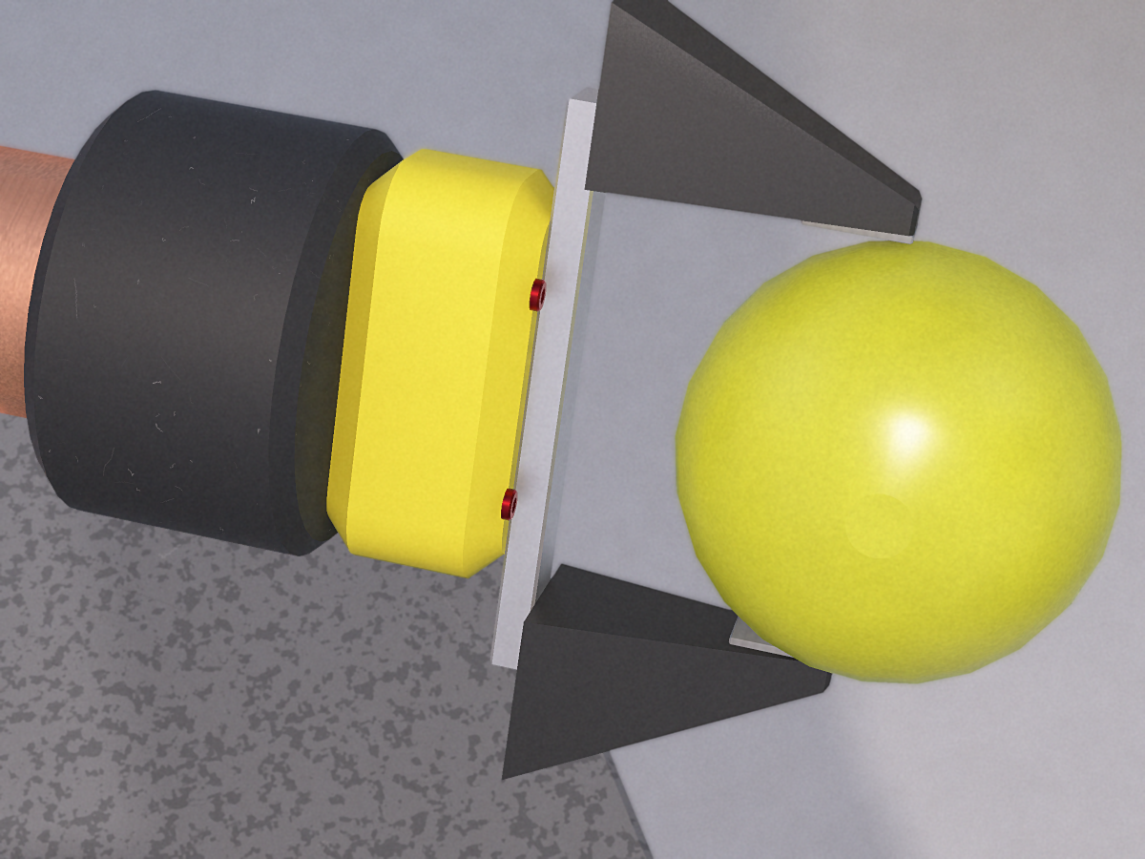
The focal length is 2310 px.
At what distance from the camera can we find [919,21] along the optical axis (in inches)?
73.27

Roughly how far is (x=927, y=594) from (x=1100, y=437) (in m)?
0.034

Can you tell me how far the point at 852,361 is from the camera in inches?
12.74

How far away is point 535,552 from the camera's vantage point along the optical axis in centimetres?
36.6

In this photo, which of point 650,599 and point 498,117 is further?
point 498,117

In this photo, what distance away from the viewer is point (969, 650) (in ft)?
1.098

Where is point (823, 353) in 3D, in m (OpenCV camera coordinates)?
(0.035, -0.011, 0.326)

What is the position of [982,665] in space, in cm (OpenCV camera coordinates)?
(6.1, 3.5, 34.3)

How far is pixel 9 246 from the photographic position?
35.7 centimetres

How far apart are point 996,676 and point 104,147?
49.35 inches

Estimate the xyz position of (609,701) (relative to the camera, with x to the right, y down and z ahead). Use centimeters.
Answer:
(0.6, 4.3, 36.6)

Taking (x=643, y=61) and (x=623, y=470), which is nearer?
(x=643, y=61)

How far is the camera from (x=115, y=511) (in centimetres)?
36.4

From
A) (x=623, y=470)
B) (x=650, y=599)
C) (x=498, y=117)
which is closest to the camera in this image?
(x=650, y=599)

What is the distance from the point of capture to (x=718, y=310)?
66.83 inches

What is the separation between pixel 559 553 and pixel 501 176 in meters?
1.235

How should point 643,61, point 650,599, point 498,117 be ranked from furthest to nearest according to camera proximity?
point 498,117 → point 650,599 → point 643,61

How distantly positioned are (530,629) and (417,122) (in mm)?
1460

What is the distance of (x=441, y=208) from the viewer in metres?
0.347

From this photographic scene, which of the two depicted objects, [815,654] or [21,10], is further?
[21,10]

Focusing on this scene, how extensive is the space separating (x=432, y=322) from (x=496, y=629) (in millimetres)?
54

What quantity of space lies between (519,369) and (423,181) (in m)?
0.032

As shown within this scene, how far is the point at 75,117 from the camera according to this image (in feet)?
5.873
